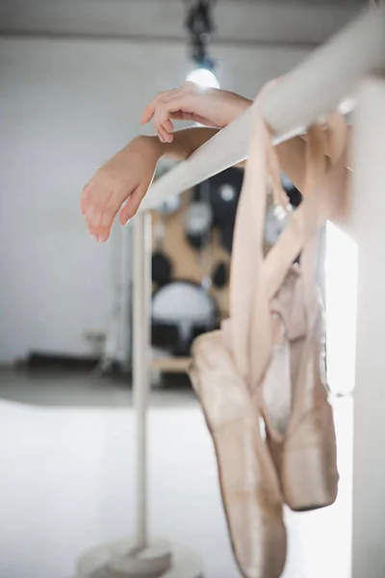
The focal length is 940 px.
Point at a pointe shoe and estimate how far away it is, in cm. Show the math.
Position in the image: (303, 406)
Edges: (292, 271), (307, 510)
Size in pixels = √((307 - 292)² + (510 - 271)²) = 239 px
Actual size ≈ 26.4 cm
Distance from the camera = focal length × actual size / size in pixels = 940 × 26.4 / 239 = 103.8 cm
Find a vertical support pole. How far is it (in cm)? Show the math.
Position in the image: (141, 362)
Edges: (141, 212), (141, 547)
Size in pixels = 547 - 212 = 335 px
Actual size ≈ 78.4 cm
Distance from the camera = focal length × actual size / size in pixels = 940 × 78.4 / 335 = 220.0 cm
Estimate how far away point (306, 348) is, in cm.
104.8
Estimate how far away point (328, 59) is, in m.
0.90
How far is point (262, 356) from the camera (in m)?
1.03
